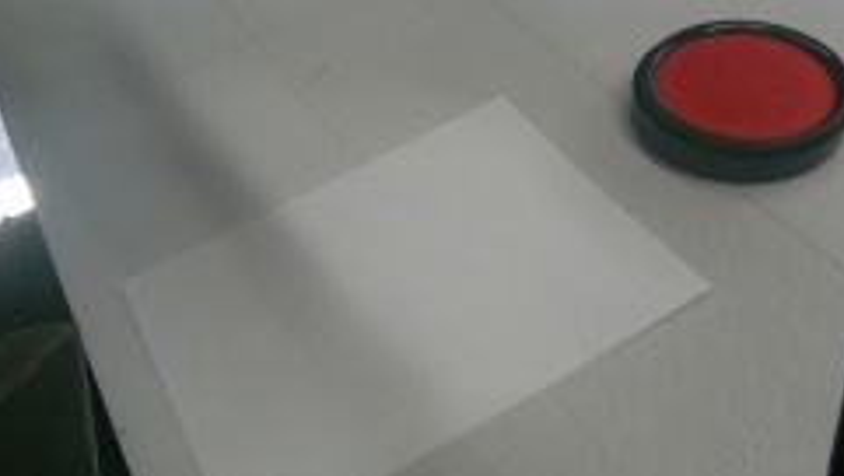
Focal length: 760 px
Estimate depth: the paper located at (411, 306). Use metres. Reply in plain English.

Estimated at 0.226 metres.

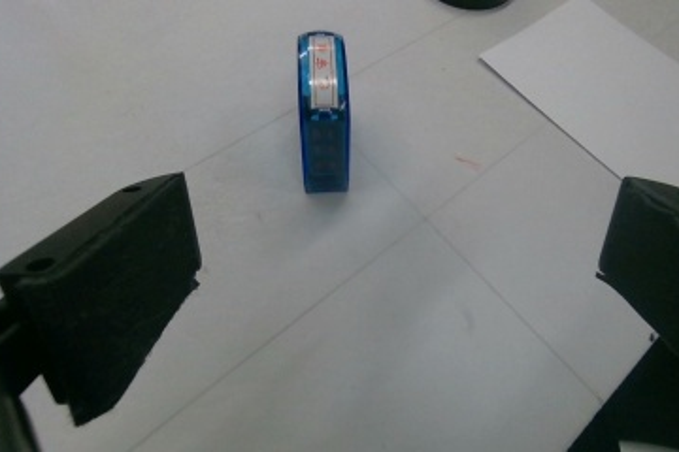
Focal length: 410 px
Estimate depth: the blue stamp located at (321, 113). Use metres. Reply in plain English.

Estimated at 0.154 metres.

